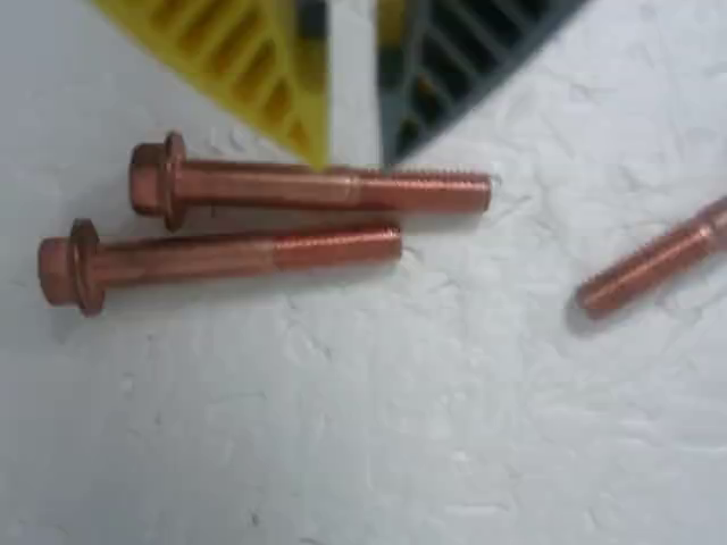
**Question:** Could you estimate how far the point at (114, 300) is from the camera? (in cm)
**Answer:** ~23.2 centimetres

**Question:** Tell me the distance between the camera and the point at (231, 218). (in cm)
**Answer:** ~23.3 centimetres

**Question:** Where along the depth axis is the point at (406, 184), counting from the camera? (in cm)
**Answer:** ~21.5 centimetres

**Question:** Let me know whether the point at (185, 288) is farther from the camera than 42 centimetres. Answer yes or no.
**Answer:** no

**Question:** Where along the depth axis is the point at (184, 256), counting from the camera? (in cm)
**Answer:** ~21.3 centimetres

